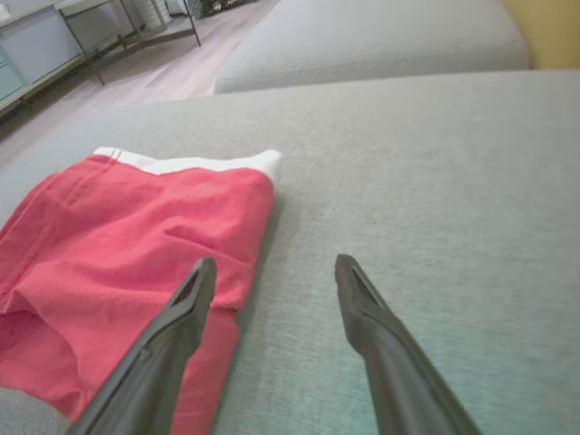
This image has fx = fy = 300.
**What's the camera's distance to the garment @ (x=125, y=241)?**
I'd estimate 16.1 centimetres.

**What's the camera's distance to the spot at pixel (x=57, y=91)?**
I'd estimate 219.4 centimetres.

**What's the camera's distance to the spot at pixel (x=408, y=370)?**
I'd estimate 6.5 centimetres.

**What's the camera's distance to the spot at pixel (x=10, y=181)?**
I'd estimate 37.8 centimetres.

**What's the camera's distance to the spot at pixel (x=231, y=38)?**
I'd estimate 208.8 centimetres.

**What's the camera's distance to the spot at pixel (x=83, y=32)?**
I'd estimate 212.7 centimetres.

